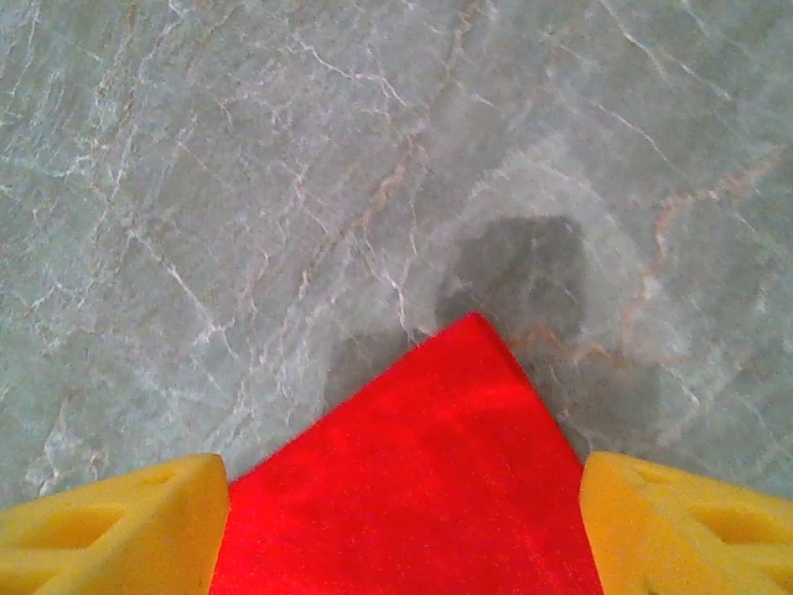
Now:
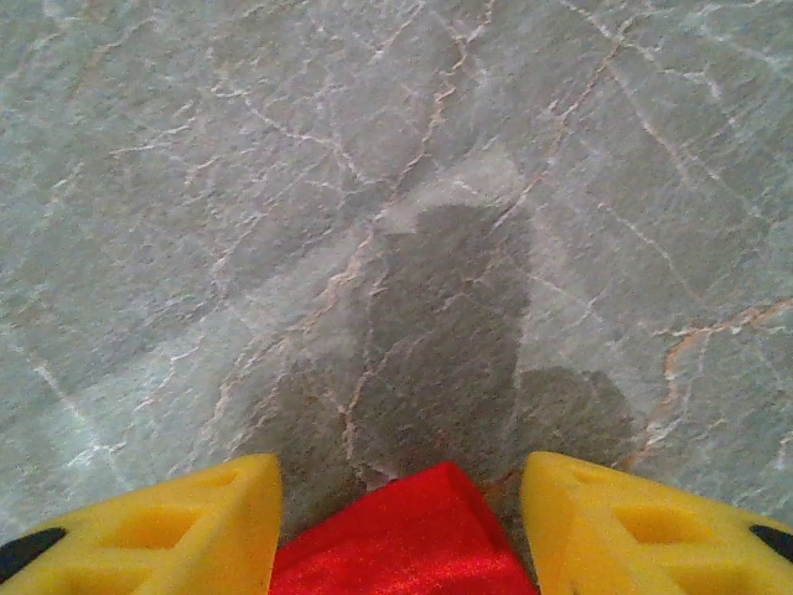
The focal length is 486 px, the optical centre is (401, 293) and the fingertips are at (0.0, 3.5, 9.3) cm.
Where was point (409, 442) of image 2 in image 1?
[450, 308]
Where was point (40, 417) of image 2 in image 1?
[173, 307]
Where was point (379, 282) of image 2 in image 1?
[420, 181]
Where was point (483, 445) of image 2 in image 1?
[509, 307]
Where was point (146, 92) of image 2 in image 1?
[242, 56]
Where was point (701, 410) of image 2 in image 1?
[690, 266]
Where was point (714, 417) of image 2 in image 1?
[701, 271]
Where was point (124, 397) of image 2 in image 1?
[231, 288]
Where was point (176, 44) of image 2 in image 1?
[261, 18]
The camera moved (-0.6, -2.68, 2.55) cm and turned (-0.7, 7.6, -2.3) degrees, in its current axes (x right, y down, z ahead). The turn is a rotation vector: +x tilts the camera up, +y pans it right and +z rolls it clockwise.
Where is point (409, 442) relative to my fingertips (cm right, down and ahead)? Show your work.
In image 1: (450, 308)
Lens distortion: small
Corrected for the turn = (450, 308) rotated by (0.7, -7.6, 2.3) degrees = (385, 303)
Parallax in y = 303 − 442 = -139 px
Pixels from centre = 303 − 293 = 10 px
Depth = (focal length × move down − pixels from centre × move ahead) / parallax = (486 × (-2.68) − 10 × 2.55) / (-139) = (-1302.48 − 25.5) / (-139) = -1327.98 / (-139) = 9.6 cm
Right of the camera = (x − centre x) × depth / focal length = (409 − 401) × 9.6 / 486 = 0.2 cm
Down from the camera = (y − centre y) × depth / focal length = (442 − 293) × 9.6 / 486 = 2.9 cm
Offset = (right, down, depth) − fingertips = (0.2, 2.9, 9.6) − (0.0, 3.5, 9.3) = (0.2, -0.6, 0.3) cm
Between the fingers? yes
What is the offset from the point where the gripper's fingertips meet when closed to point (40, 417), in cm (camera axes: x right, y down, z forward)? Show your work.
In image 1: (173, 307)
Lens distortion: small
Corrected for the turn = (173, 307) rotated by (0.7, -7.6, 2.3) degrees = (88, 291)
Parallax in y = 291 − 417 = -126 px
Pixels from centre = 291 − 293 = -2 px
Depth = (focal length × move down − pixels from centre × move ahead) / parallax = (486 × (-2.68) − (-2) × 2.55) / (-126) = (-1302.48 − (-5.1)) / (-126) = -1297.38 / (-126) = 10.3 cm
Right of the camera = (x − centre x) × depth / focal length = (40 − 401) × 10.3 / 486 = -7.7 cm
Down from the camera = (y − centre y) × depth / focal length = (417 − 293) × 10.3 / 486 = 2.6 cm
Offset = (right, down, depth) − fingertips = (-7.7, 2.6, 10.3) − (0.0, 3.5, 9.3) = (-7.7, -0.9, 1.0) cm
Between the fingers? no
